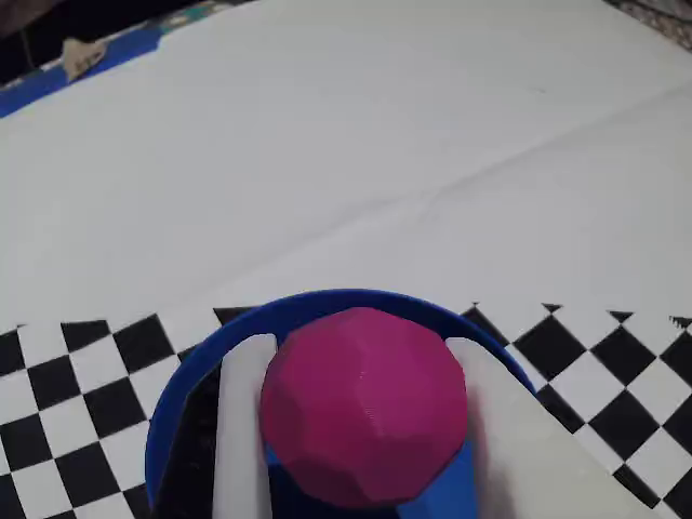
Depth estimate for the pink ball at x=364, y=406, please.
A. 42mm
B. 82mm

B

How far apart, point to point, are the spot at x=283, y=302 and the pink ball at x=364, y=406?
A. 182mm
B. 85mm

B

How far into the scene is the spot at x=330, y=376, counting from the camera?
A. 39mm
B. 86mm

B

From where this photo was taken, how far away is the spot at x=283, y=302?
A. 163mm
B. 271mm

A

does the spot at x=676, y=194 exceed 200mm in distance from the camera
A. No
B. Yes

B

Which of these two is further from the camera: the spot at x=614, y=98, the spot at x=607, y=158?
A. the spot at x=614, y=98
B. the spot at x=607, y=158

A

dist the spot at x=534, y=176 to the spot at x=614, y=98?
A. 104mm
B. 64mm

A

